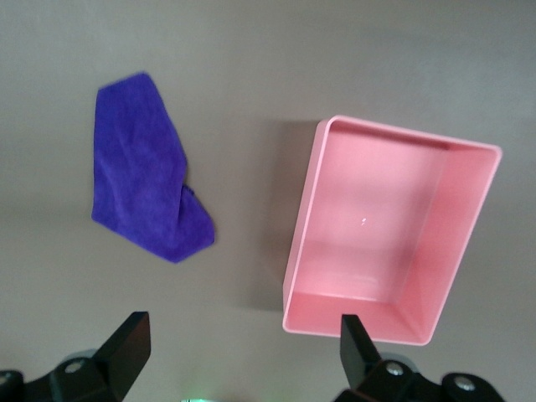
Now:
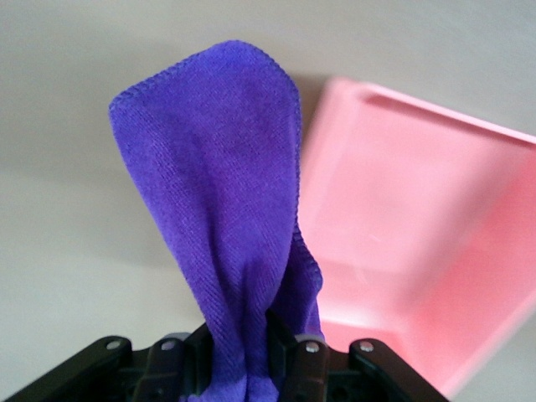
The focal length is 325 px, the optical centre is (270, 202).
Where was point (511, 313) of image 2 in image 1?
[459, 251]
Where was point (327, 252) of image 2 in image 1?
[336, 237]
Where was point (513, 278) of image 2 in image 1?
[456, 229]
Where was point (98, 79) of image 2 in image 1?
[187, 137]
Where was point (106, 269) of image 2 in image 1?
[183, 268]
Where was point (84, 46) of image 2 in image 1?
[180, 120]
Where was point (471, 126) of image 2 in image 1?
[409, 140]
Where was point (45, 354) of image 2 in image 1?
hidden
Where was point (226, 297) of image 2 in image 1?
moved
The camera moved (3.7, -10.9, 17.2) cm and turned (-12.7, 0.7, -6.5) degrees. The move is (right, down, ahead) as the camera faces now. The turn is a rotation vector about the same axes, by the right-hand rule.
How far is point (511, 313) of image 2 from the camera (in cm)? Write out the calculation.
Match in image 1: (459, 251)
Lens distortion: small
Corrected for the turn = (459, 251) rotated by (12.7, -0.7, 6.5) degrees = (448, 199)
Parallax in y = 199 - 313 = -114 px
Pixels from centre = 199 - 202 = -3 px
Depth = (focal length * move down - pixels from centre * move ahead) / parallax = (325 * (-10.9) - (-3) * 17.2) / (-114) = (-3542.5 - (-51.6)) / (-114) = -3490.9 / (-114) = 30.6 cm
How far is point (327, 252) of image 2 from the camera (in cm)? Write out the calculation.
Match in image 1: (336, 237)
Lens distortion: small
Corrected for the turn = (336, 237) rotated by (12.7, -0.7, 6.5) degrees = (331, 172)
Parallax in y = 172 - 252 = -80 px
Pixels from centre = 172 - 202 = -30 px
Depth = (focal length * move down - pixels from centre * move ahead) / parallax = (325 * (-10.9) - (-30) * 17.2) / (-80) = (-3542.5 - (-516)) / (-80) = -3026.5 / (-80) = 37.8 cm
